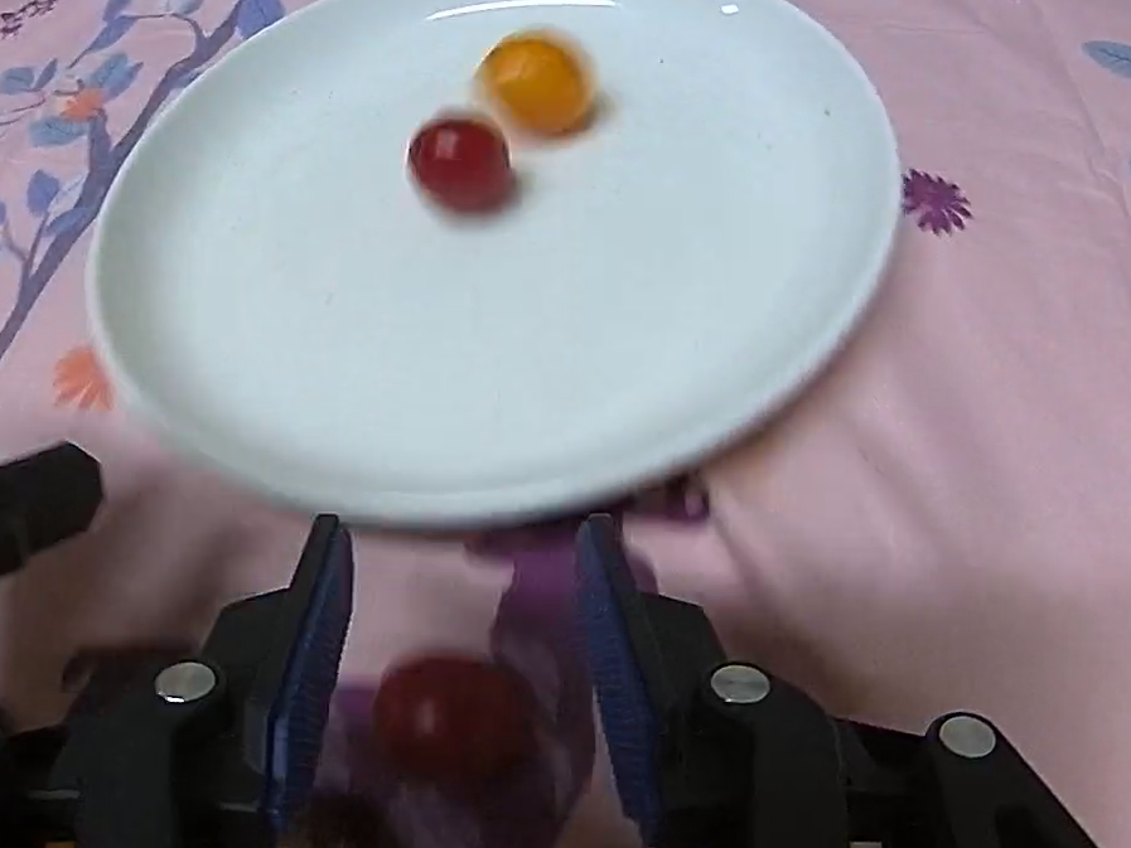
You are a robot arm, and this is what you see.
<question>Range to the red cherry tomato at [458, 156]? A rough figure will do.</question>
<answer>23 cm</answer>
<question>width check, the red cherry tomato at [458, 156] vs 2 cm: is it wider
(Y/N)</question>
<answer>Y</answer>
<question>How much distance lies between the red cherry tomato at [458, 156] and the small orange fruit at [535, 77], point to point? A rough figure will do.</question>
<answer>4 cm</answer>
